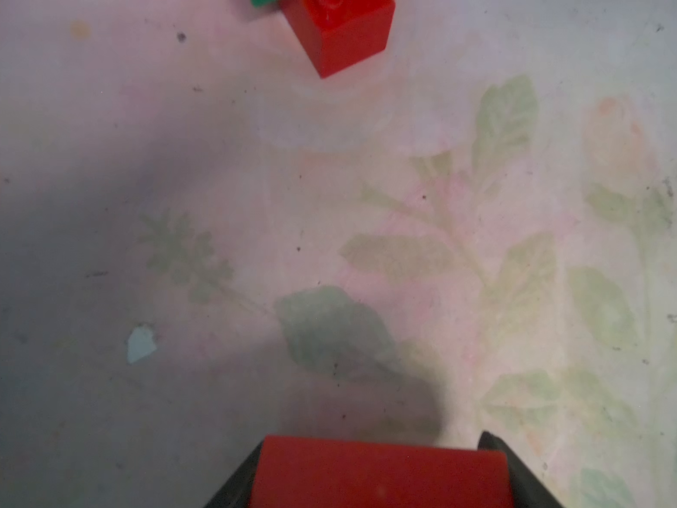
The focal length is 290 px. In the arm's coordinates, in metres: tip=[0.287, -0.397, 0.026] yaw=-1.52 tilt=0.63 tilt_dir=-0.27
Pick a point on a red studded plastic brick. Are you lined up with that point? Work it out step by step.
Red studded plastic brick: at (340, 29)
Spot straight below the gripper: (373, 430)
Gap right in the picture ~ -0.016 m
Gap up in the picture ~ 0.128 m
Picture right, in the arm's axes = (cos(yaw), sin(yaw)) = (cos(-1.52), sin(-1.52)) = (0.051, -0.999)
Picture up, in the arm's axes = (-sin(yaw), cos(yaw)) = (0.999, 0.051)
Move = gap right * picture right + gap up * picture up = -0.016 * (0.051, -0.999) + 0.128 * (0.999, 0.051) = (0.127, 0.023) m
Target = tip + move = (0.287, -0.397) + (0.127, 0.023) = (0.414, -0.374) m
Distance to move = sqrt(0.127**2 + 0.023**2) = 0.129 m
Lined up (within 0.02 m)? 0.129 >= 0.02, so no
